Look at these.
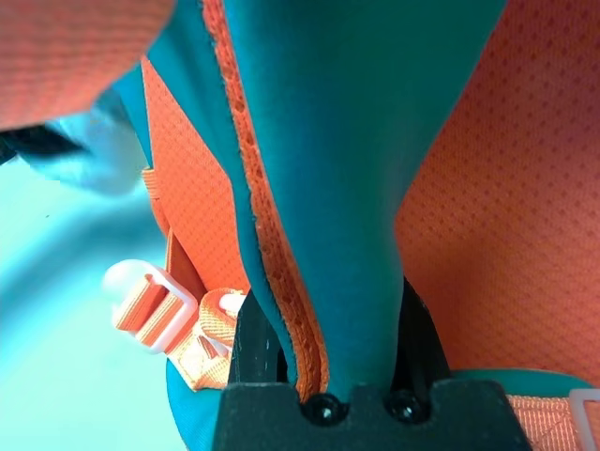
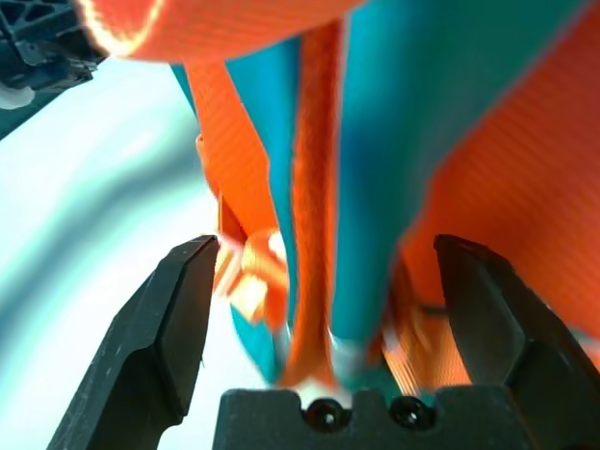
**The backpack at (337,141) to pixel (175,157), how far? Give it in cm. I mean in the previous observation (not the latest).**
Around 8.8 cm, point to point.

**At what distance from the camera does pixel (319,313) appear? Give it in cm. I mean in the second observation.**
I'd say 12.0 cm.

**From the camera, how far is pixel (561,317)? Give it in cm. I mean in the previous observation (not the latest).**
Looks like 10.4 cm.

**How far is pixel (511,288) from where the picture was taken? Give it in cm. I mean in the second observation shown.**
Approximately 8.8 cm.

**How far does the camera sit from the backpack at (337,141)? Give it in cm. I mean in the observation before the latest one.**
It's roughly 5.9 cm from the lens.

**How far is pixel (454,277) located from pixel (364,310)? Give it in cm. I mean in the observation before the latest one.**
Roughly 5.0 cm in a straight line.

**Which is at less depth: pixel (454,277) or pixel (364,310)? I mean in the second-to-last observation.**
Pixel (364,310) is the nearer one.

